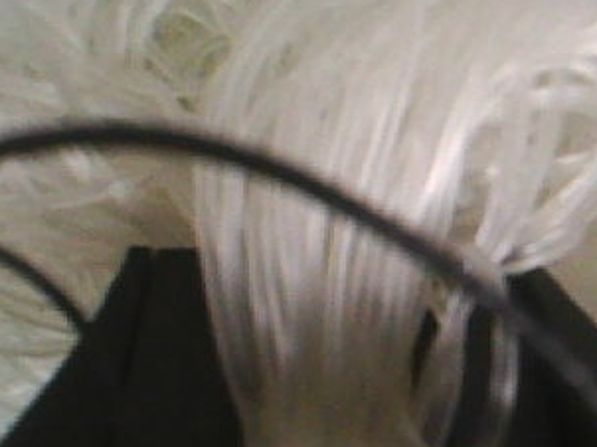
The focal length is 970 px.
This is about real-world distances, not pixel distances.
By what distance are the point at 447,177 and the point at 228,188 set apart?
24 mm

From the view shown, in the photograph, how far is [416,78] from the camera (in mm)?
109

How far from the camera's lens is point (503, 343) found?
9.5cm

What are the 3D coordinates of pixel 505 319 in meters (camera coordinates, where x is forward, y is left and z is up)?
(0.095, -0.020, -0.009)

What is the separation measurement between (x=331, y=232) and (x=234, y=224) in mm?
10

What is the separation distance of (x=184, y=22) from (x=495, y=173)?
0.061 metres

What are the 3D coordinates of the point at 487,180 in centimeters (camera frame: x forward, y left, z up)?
(11.0, -2.2, 0.5)

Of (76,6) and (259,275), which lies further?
(76,6)

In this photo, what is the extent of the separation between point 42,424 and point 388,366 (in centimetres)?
3.4

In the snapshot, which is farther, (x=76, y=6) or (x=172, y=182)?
(x=76, y=6)

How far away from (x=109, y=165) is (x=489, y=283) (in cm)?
5.5

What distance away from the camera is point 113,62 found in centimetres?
14.4

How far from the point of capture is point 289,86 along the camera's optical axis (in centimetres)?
11.0

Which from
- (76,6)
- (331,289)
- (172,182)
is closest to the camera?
(331,289)

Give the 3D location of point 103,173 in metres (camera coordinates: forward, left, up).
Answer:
(0.130, 0.026, 0.007)

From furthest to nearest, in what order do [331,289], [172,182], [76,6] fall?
[76,6], [172,182], [331,289]

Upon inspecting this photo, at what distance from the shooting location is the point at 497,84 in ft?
0.365

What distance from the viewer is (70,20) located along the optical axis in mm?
147

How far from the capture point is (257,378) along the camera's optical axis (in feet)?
0.332

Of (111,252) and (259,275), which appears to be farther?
(111,252)

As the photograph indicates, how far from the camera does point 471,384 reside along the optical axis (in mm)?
94

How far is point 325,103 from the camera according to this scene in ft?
0.354

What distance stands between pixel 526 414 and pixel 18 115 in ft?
0.284
